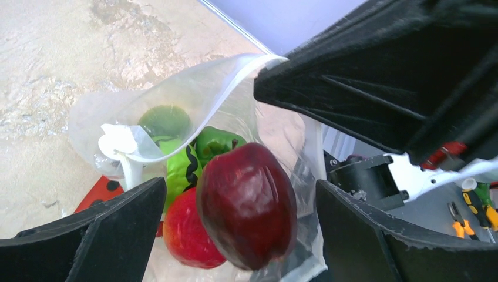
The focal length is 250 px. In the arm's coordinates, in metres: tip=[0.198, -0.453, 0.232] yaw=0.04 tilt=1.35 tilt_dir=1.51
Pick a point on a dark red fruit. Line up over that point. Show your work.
Dark red fruit: pixel (246, 205)
Spot straight below the gripper: (239, 184)
Gap right in the picture ≈ -0.001 m
Gap up in the picture ≈ -0.016 m
Picture right, in the arm's axes = (cos(yaw), sin(yaw)) = (cos(0.04), sin(0.04)) = (0.999, 0.040)
Picture up, in the arm's axes = (-sin(yaw), cos(yaw)) = (-0.040, 0.999)
Move = gap right × picture right + gap up × picture up = -0.001 × (0.999, 0.040) + (-0.016) × (-0.040, 0.999) = (0.000, -0.016) m
Target = tip + move = (0.198, -0.453) + (0.000, -0.016) = (0.198, -0.469) m
Distance to move = √(0.000² + (-0.016)²) = 0.016 m
Lined up already (within 0.02 m)? 0.016 < 0.02, so yes
